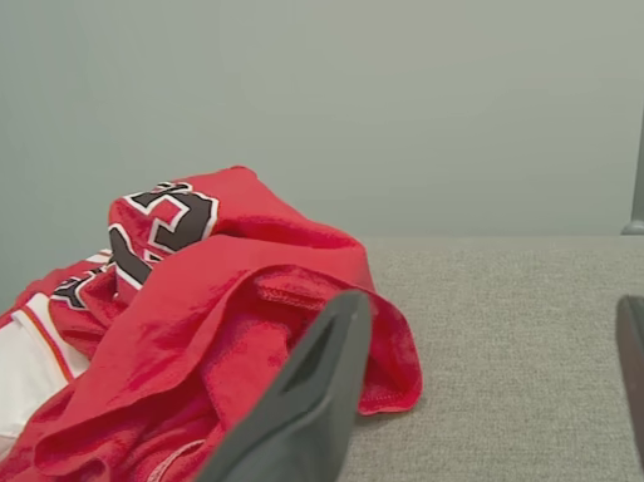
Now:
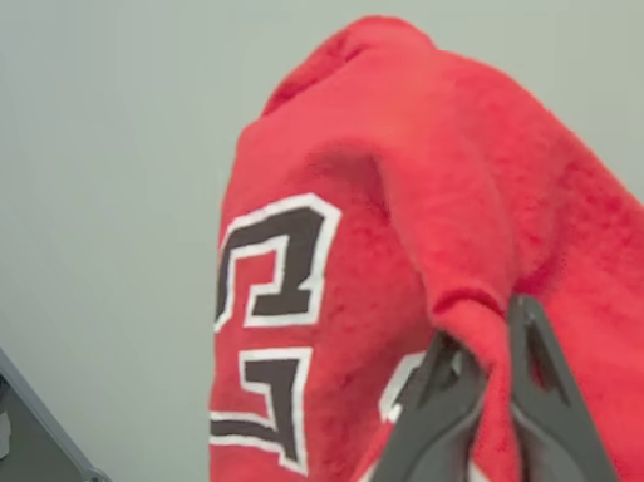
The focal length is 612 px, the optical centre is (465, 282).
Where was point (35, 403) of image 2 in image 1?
out of view
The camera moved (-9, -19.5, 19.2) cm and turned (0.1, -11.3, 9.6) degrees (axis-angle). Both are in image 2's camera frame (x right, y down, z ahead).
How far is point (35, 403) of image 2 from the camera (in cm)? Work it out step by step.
Match in image 1: out of view, so can't triangulate
Depth by eye ≈ 69.6 cm
